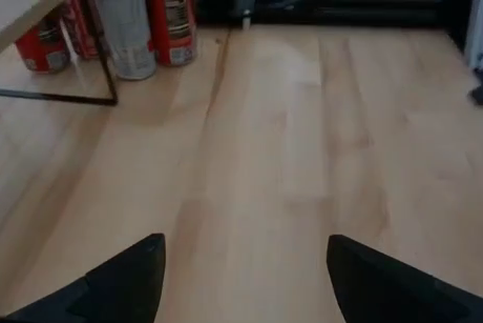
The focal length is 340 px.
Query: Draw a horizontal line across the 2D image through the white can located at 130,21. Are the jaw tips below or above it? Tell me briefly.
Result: In the 2D image, the jaw tips are below the white can located at 130,21.
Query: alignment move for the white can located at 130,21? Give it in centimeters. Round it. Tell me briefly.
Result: Shift 12 centimeters to the left and 11 centimeters up.
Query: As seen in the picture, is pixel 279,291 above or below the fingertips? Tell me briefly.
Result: In the picture, pixel 279,291 is below the fingertips.
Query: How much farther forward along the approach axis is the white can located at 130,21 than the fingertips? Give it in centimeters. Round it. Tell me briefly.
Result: That'd be 35 centimeters.
